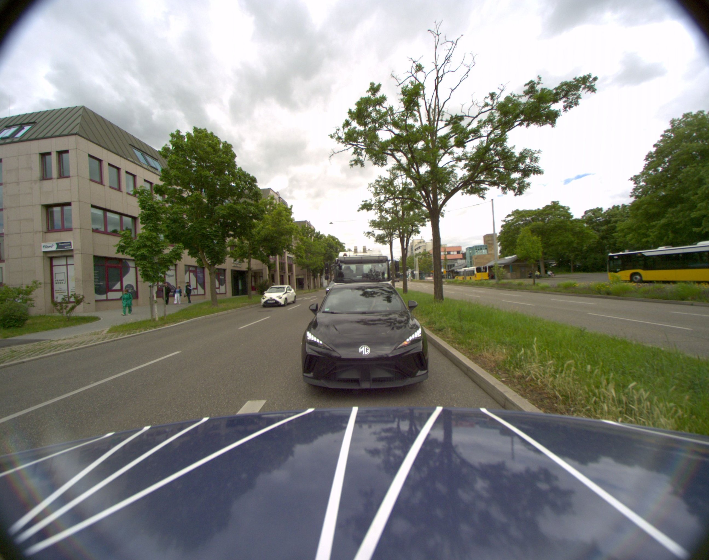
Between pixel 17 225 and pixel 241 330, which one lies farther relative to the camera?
pixel 17 225

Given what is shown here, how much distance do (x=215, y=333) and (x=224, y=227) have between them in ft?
34.1

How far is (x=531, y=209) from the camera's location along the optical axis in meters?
43.5

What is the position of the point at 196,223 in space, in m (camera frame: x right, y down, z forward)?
(-10.11, -3.77, 15.78)

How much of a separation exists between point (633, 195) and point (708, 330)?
27.6 metres

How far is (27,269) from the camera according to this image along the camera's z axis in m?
15.7

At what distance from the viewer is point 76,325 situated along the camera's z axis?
1190 cm

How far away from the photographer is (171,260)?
11.7 meters

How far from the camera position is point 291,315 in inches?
515

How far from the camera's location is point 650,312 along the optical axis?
32.7ft

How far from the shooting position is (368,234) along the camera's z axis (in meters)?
21.5

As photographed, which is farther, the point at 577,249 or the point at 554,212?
the point at 577,249

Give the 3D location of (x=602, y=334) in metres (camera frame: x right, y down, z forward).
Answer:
(6.51, 1.37, 6.59)

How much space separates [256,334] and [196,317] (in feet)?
19.6

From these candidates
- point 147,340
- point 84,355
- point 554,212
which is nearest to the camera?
point 84,355

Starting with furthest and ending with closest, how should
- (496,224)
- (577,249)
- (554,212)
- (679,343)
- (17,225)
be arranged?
(577,249), (554,212), (496,224), (17,225), (679,343)

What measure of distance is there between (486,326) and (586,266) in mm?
74756

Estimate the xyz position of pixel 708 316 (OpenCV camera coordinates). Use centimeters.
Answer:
(1274, 120, 901)

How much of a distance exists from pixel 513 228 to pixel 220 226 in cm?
4576

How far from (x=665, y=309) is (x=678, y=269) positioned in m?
14.2

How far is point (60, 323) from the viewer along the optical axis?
12425 millimetres

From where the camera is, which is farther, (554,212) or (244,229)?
(554,212)

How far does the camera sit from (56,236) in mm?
15674
